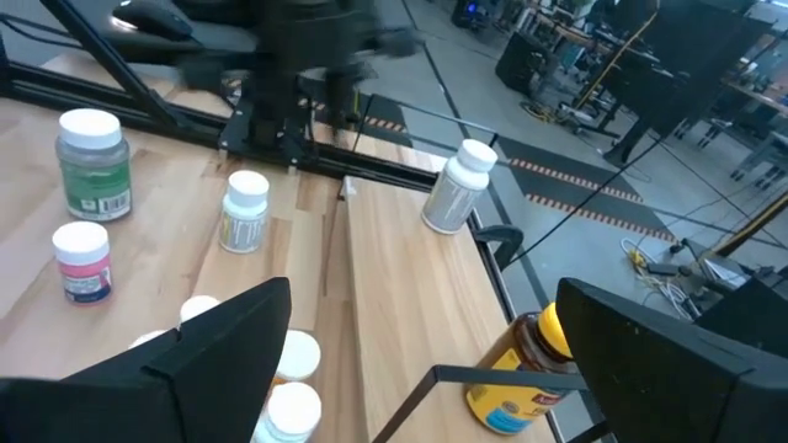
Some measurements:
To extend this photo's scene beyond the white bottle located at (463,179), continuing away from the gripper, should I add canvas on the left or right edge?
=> right
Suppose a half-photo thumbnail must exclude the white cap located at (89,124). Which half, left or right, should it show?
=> right
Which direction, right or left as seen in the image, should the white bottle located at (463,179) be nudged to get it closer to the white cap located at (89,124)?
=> left
